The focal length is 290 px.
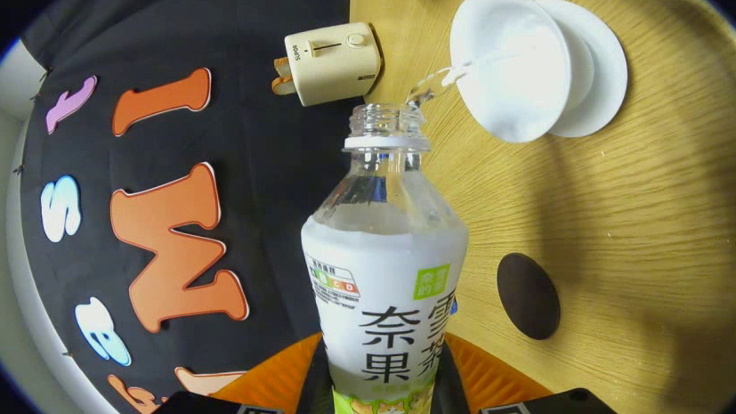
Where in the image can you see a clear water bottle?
[384,286]

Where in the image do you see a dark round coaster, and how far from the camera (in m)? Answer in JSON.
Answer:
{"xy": [529, 296], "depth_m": 0.239}

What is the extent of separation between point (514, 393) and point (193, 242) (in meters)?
0.580

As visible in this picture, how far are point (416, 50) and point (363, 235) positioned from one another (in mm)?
340

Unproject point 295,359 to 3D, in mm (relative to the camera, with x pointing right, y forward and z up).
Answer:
(-32, 105, -75)

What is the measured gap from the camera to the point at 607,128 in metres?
0.118

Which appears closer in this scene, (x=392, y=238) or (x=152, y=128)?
(x=392, y=238)

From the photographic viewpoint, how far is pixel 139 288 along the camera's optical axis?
0.452 meters

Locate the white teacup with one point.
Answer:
(513, 63)

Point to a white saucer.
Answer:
[606, 72]

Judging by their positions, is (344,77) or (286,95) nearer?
(344,77)

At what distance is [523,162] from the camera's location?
20.8cm

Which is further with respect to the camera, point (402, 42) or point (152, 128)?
point (152, 128)

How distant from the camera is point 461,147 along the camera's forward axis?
0.978ft

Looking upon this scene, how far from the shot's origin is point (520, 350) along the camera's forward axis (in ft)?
0.873

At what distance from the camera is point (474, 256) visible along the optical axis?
0.341 metres

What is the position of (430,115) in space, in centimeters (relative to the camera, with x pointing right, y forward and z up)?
(7.9, 34.4, 13.5)

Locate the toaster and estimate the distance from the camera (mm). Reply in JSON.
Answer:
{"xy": [332, 63], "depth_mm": 406}

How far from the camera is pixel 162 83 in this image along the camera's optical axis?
0.495 metres

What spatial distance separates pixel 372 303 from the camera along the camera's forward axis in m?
0.079

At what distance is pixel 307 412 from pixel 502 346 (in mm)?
341

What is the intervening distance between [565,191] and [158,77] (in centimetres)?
81.4
